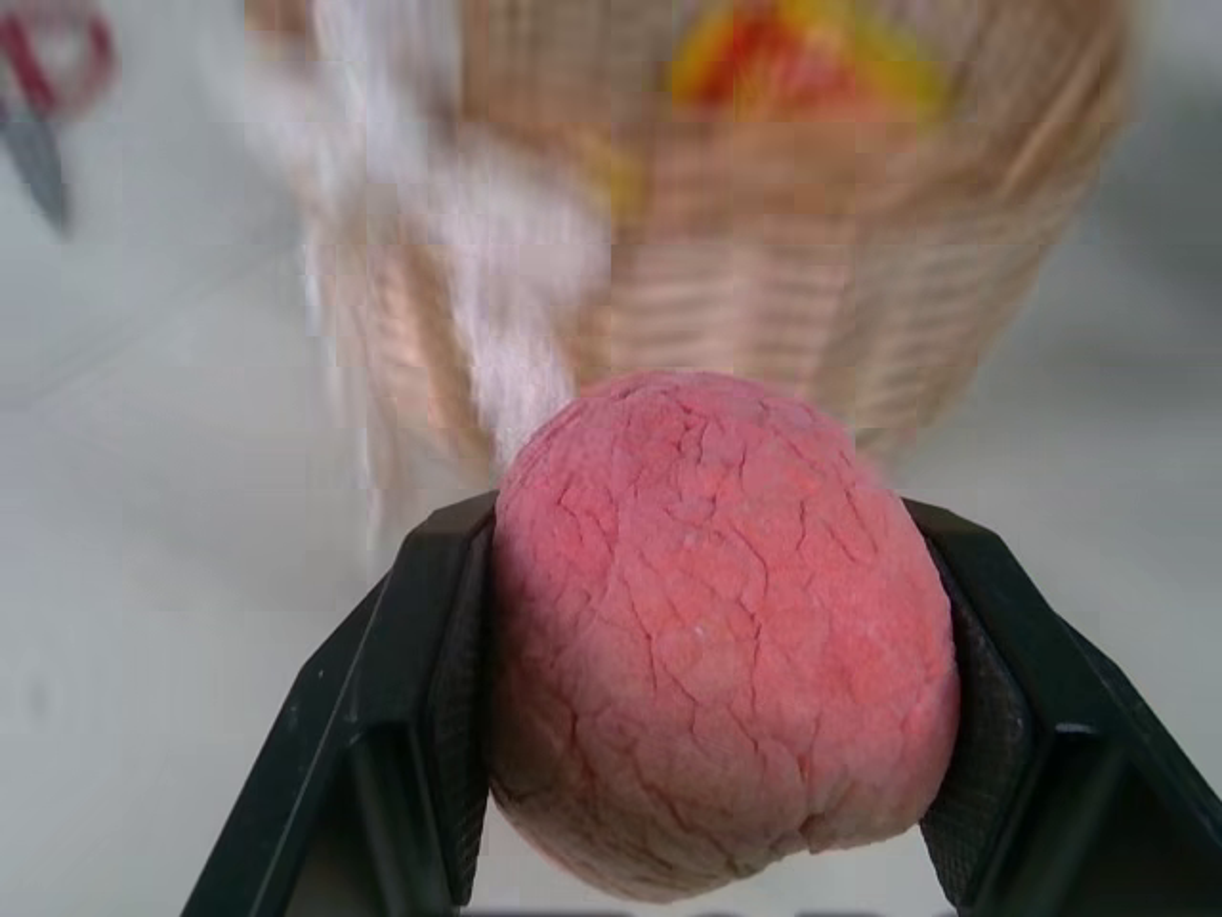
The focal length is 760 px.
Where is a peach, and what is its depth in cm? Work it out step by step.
Pixel: (716, 633)
Endpoints: (495, 638), (951, 638)
Apparent size = 951 - 495 = 456 px
True size ≈ 4.3 cm
Depth = focal length * true size / apparent size = 760 * 4.3 / 456 = 7.2 cm
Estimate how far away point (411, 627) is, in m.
0.067
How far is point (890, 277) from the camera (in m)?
0.140
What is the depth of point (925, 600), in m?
0.070
